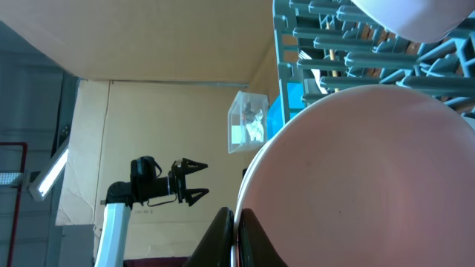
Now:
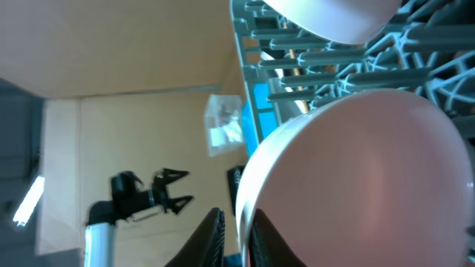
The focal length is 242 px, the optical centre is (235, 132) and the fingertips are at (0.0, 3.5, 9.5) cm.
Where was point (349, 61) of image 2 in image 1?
[398, 66]
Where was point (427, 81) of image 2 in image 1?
out of view
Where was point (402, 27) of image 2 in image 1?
[468, 34]
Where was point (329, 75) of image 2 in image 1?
[372, 80]
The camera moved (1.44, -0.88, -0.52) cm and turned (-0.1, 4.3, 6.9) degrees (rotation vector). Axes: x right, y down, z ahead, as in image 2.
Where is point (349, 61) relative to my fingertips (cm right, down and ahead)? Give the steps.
Match in image 1: (398, 66)
Lens distortion: small, but there's too little parallax to triangulate reliably
Depth by eye: about 25.4 cm
Right of the camera: about 12.1 cm
Down from the camera: about -7.6 cm
Offset = (right, down, depth) - fingertips = (12.1, -7.6, 25.4) - (0.0, 3.5, 9.5) = (12.1, -11.1, 15.9) cm
If I closed now, would that point be between the fingertips? no
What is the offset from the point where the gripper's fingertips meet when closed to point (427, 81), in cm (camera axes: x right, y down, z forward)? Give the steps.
Match in image 1: out of view, so can't triangulate
Depth by eye: about 19.5 cm
Right of the camera: about 15.7 cm
Down from the camera: about -4.1 cm
Offset = (right, down, depth) - fingertips = (15.7, -4.1, 19.5) - (0.0, 3.5, 9.5) = (15.7, -7.6, 10.0) cm
If I closed now, would that point be between the fingertips? no
